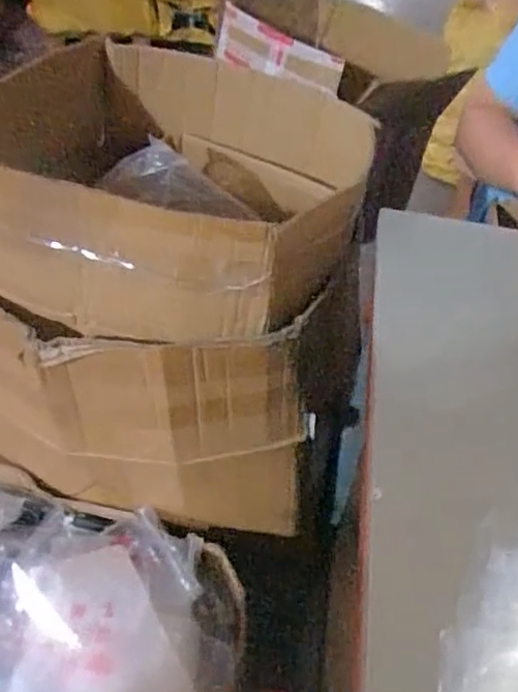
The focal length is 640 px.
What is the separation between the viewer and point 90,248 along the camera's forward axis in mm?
673

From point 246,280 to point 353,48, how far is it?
32.73 inches

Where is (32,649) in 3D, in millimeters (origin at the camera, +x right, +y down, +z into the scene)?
(-266, 356, 726)

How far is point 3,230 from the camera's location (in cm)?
69.5

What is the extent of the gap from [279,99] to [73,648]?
0.77m

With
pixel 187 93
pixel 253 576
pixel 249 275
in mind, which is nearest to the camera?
pixel 249 275

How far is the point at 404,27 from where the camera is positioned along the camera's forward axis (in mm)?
1280

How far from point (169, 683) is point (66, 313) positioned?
1.512 ft

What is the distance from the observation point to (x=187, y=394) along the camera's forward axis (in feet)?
2.46

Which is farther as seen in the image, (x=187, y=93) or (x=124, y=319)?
(x=187, y=93)

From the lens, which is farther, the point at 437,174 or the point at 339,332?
the point at 437,174

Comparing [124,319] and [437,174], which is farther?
[437,174]

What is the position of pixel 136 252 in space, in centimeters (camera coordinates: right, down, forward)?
(-12.6, -9.5, 66.1)

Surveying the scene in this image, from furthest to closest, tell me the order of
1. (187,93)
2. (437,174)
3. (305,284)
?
1. (437,174)
2. (187,93)
3. (305,284)

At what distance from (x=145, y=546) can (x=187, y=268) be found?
0.41m

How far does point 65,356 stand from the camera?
0.71 m

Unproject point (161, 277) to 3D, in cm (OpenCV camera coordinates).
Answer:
(-10.2, -7.1, 67.4)

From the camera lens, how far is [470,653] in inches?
13.71

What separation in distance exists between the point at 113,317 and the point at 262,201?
0.35 m

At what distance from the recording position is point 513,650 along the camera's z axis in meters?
0.35

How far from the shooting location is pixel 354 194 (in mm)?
721

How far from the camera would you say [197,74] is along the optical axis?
0.93 meters

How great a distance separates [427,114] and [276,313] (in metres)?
0.54
